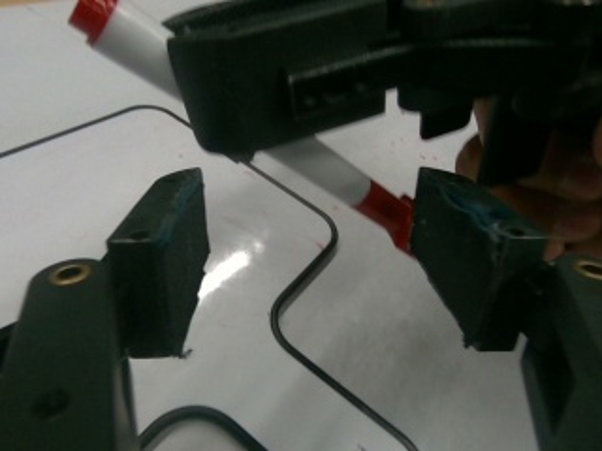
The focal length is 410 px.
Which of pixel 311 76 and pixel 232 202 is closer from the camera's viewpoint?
pixel 311 76

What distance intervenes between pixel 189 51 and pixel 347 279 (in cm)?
16.0

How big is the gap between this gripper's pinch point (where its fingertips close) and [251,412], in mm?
88

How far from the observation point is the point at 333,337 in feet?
0.612

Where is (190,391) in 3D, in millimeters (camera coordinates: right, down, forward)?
(-41, 62, 149)

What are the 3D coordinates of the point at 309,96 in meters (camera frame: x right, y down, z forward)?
(0.002, -0.025, 0.079)

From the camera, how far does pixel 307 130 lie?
0.082 meters

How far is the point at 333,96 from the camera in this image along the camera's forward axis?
0.080 meters

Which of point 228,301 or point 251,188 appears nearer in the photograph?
point 228,301

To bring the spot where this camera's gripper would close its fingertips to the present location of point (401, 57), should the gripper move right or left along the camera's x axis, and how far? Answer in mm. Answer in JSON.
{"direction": "right", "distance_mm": 18}

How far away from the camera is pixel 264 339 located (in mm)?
172

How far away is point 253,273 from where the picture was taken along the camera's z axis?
19.5cm

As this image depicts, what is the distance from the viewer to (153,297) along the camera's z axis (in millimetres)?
74

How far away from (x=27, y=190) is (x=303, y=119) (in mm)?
174

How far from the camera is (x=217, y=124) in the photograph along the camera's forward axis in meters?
0.075

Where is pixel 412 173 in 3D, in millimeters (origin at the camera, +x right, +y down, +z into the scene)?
(81, -38, 300)

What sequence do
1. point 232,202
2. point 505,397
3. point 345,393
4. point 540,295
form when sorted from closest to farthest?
1. point 540,295
2. point 345,393
3. point 505,397
4. point 232,202

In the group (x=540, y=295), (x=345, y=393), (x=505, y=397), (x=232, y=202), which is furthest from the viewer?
(x=232, y=202)

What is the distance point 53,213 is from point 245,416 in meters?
0.128

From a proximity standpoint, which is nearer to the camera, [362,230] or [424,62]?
[424,62]

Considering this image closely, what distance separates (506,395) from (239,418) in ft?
0.409

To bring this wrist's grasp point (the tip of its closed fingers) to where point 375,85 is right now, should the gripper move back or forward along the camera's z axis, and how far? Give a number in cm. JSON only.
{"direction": "back", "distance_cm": 2.7}

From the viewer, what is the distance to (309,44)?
74mm

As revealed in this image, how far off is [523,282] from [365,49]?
0.173 feet

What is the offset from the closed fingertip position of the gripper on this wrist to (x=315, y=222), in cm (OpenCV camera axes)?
(0.7, 0.3, 12.3)

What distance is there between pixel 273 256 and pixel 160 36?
0.460 feet

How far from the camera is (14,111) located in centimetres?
23.5
